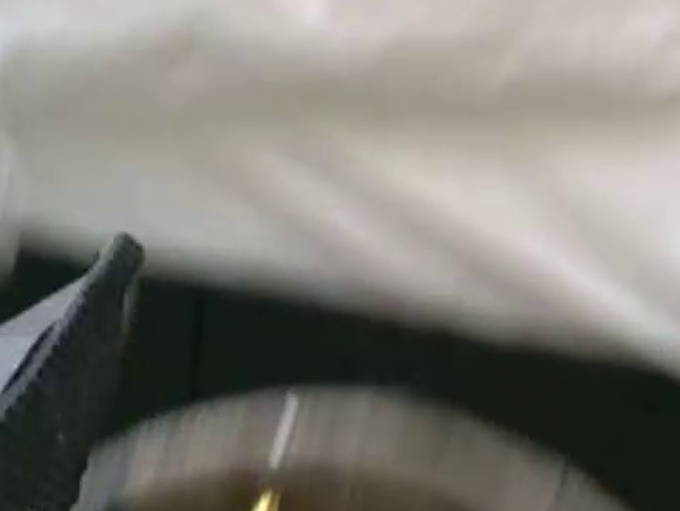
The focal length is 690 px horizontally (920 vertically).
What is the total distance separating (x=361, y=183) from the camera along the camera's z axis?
0.406m

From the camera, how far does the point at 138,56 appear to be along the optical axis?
0.357 meters

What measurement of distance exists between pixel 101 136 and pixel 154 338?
114 mm

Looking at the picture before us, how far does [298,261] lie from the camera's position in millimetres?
417

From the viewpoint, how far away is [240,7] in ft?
1.178

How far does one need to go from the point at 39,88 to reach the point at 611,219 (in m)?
0.336

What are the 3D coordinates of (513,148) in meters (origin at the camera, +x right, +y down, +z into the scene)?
(0.106, -0.049, 0.418)

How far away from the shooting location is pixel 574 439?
49.4 centimetres

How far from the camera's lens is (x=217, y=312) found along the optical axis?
0.445 meters

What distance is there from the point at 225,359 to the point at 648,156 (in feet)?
0.956

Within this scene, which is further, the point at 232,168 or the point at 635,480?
the point at 635,480

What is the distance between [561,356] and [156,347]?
272mm

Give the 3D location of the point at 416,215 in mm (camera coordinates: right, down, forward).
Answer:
(46, -18, 415)

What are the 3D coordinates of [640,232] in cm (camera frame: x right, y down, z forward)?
(19.6, -1.1, 43.7)

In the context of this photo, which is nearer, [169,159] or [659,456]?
[169,159]

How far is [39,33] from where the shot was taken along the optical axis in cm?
34.9

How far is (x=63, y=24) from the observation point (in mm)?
349

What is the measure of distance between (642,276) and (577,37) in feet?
0.421

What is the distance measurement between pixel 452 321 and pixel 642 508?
20.9 centimetres

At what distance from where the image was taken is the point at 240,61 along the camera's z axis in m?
0.366

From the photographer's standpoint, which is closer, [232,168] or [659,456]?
[232,168]
